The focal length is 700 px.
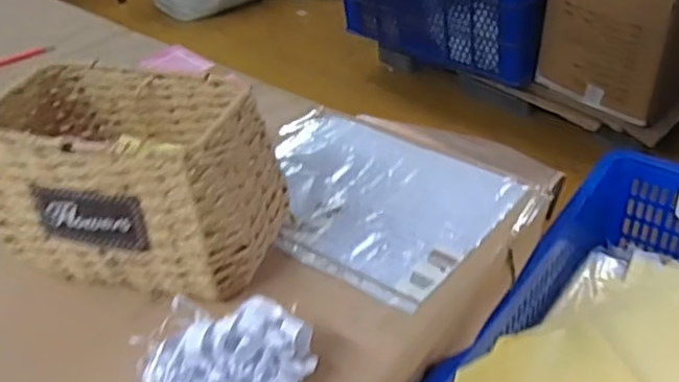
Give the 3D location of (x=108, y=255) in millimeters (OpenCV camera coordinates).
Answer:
(-203, 57, 657)

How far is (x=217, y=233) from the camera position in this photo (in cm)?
62.3

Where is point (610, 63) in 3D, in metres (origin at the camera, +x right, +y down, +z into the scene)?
(0.708, -0.335, 1.768)

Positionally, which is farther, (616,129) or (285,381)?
(616,129)

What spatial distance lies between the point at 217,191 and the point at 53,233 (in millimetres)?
163

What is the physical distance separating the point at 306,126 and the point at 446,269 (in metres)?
0.312

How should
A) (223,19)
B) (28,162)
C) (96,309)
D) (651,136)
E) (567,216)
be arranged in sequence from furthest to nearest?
(223,19) → (651,136) → (567,216) → (96,309) → (28,162)

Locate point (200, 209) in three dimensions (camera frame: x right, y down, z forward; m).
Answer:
(-0.115, 0.015, 0.609)

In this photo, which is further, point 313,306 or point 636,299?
point 636,299

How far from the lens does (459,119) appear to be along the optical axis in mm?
2279

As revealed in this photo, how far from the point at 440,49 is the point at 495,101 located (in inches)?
10.59

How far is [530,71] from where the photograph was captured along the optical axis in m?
1.941

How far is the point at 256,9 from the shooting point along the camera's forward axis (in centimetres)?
273.8

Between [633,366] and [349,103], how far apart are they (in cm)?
178.7

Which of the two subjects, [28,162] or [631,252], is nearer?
[28,162]

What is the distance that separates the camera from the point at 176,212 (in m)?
0.616

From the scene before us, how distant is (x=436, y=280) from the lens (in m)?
0.669

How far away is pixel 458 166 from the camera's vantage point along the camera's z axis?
806 mm

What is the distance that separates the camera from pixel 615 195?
938mm

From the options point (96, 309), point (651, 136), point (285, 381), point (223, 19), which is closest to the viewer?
point (285, 381)

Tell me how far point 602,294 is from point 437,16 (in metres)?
1.314

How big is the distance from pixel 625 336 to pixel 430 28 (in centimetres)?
143.4

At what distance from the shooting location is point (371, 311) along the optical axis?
639 millimetres
